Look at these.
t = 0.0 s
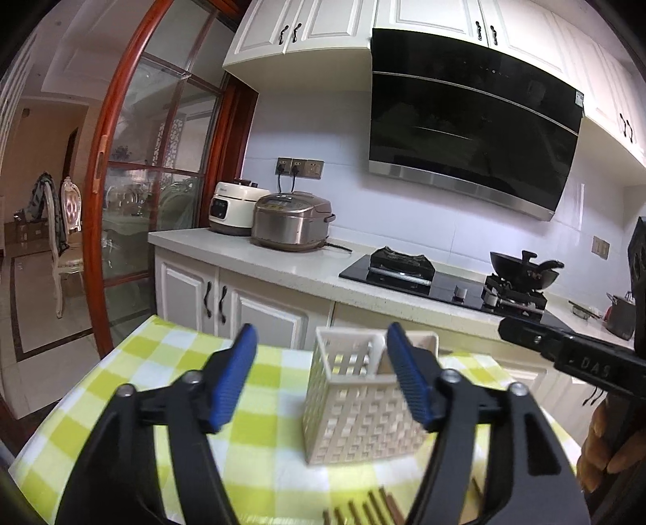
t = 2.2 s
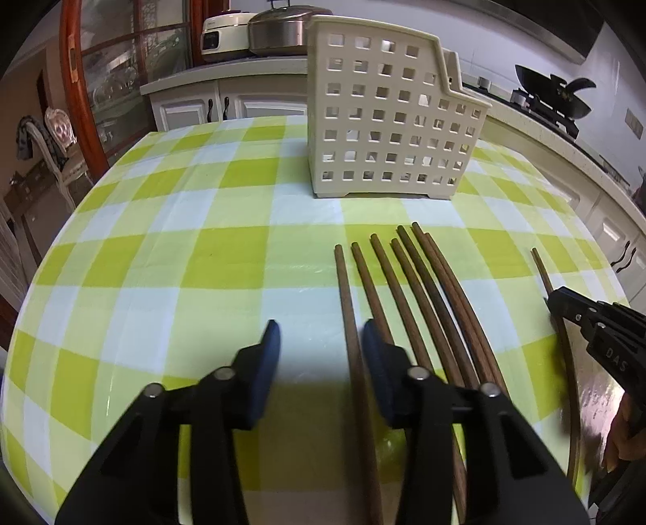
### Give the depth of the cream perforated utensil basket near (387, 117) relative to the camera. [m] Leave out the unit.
0.152

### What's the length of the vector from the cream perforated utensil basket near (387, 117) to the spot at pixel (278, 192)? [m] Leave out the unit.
0.112

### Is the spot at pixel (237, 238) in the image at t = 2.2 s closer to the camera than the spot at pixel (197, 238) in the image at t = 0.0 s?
Yes.

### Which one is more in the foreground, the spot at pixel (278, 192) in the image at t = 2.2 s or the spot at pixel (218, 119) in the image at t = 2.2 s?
spot at pixel (278, 192) in the image at t = 2.2 s

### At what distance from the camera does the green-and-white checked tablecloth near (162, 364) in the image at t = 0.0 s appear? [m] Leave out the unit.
0.315

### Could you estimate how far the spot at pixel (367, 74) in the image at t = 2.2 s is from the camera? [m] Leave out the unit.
0.125

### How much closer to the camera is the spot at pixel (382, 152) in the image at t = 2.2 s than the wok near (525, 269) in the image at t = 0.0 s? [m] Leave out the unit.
0.421

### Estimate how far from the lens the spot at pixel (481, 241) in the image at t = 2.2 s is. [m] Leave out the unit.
0.186

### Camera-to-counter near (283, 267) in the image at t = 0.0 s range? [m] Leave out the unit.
0.671

